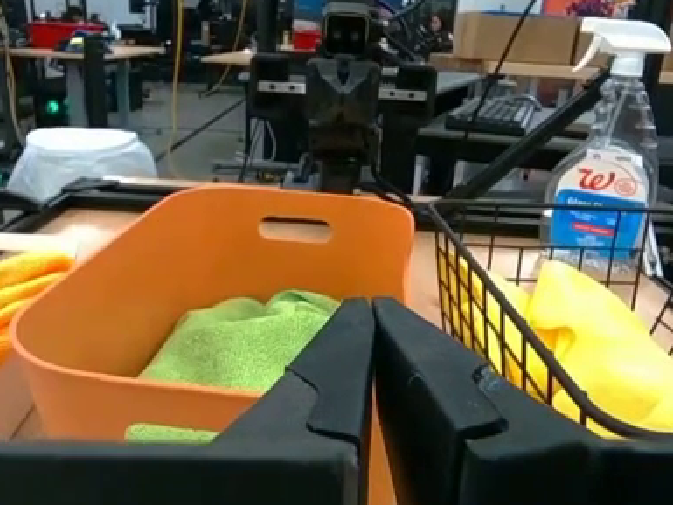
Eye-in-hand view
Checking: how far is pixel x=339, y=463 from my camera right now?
The depth is 3.6 cm.
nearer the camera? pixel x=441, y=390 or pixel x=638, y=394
Pixel x=441, y=390 is in front.
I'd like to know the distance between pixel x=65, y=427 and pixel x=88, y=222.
55.3 cm or so.
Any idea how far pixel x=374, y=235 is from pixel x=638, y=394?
Around 20.8 cm, point to point.
